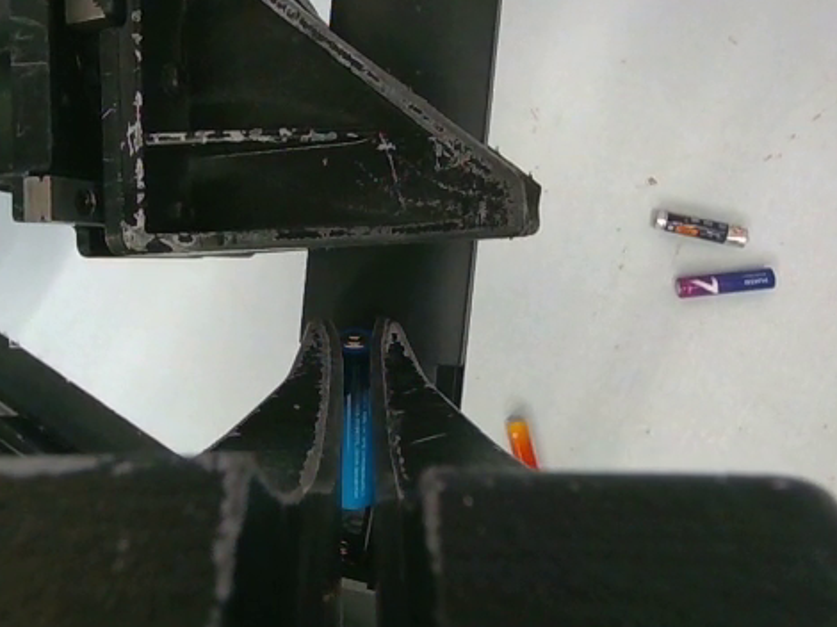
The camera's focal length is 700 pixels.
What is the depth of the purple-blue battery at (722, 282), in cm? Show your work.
Physical size ≈ 4.5 cm
Edges: (675, 288), (774, 277)
Size in pixels = sqrt((774 - 675)^2 + (288 - 277)^2) = 100 px
Distance = focal length * physical size / size in pixels = 700 * 4.5 / 100 = 31.5 cm
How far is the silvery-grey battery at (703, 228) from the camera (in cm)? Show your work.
Physical size ≈ 4.4 cm
Edges: (654, 218), (746, 238)
Size in pixels = sqrt((746 - 654)^2 + (238 - 218)^2) = 94 px
Distance = focal length * physical size / size in pixels = 700 * 4.4 / 94 = 32.8 cm
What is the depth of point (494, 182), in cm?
14.3
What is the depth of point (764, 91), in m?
0.355
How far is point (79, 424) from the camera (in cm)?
40.4
